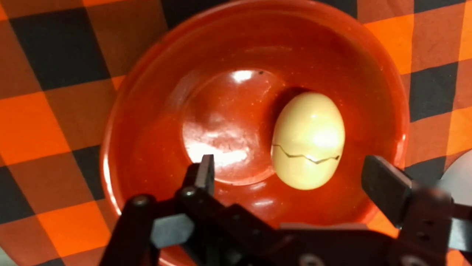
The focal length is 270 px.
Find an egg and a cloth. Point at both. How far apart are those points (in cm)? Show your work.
Egg: at (308, 129), depth: about 16.0 cm
Cloth: at (59, 48), depth: about 15.7 cm
Difference across the image: about 15.2 cm
Depth difference = 16.0 - 15.7 = 0.3 cm
Total distance = sqrt(difference across the image^2 + depth difference^2) = sqrt(15.2^2 + 0.3^2) = 15.2 cm
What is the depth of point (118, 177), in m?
0.144
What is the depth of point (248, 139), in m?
0.199
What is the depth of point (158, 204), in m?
0.111
